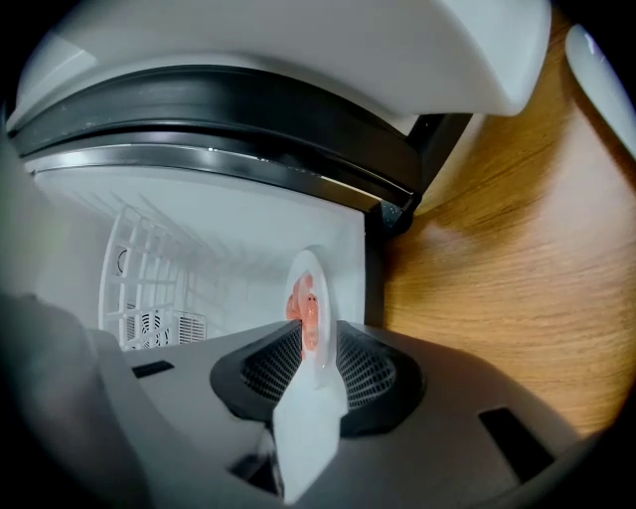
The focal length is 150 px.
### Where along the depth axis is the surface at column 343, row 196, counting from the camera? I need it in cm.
About 10.4 cm.

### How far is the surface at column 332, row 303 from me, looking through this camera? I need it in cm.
Roughly 12.1 cm from the viewpoint.

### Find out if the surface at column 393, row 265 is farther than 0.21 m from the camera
No.

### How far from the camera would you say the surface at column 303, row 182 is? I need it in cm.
9.1 cm.

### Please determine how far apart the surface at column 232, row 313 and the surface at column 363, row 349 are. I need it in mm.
I'd say 250 mm.

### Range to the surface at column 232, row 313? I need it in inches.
Approximately 9.5 in.

